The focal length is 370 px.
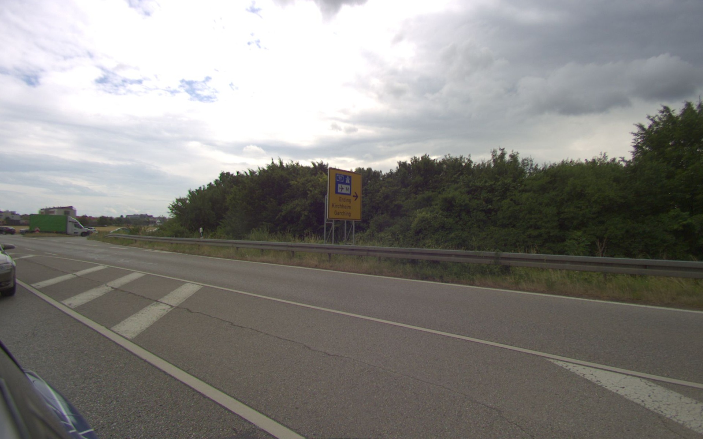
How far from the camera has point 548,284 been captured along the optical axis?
7887 millimetres

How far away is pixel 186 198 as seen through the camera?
36.9 m

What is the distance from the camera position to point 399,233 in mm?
20689

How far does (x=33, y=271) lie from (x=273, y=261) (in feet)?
26.1

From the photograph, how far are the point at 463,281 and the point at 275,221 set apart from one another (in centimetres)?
1946

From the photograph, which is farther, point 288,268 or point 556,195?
point 556,195

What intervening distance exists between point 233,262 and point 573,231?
14.7 metres

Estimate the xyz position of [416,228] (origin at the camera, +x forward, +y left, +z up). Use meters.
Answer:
(20.09, -3.90, -0.56)

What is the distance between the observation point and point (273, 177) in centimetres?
2782

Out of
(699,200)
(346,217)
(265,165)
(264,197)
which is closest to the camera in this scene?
(346,217)

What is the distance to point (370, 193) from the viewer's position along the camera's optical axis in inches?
1052

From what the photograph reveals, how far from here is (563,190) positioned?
59.5 feet

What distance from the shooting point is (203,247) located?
18978mm

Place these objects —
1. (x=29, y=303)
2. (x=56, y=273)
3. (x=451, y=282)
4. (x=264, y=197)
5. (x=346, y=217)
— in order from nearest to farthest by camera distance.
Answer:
(x=29, y=303) < (x=451, y=282) < (x=56, y=273) < (x=346, y=217) < (x=264, y=197)

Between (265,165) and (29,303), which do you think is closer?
(29,303)

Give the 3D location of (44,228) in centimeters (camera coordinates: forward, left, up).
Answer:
(5459, 4510, -146)

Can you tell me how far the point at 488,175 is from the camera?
2421 centimetres

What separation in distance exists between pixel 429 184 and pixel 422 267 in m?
15.5

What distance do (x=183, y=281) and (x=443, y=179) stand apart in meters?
18.8

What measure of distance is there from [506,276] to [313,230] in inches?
709

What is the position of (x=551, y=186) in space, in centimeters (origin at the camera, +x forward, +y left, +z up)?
(1828, -1026, 154)

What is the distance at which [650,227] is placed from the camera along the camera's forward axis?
49.5 ft
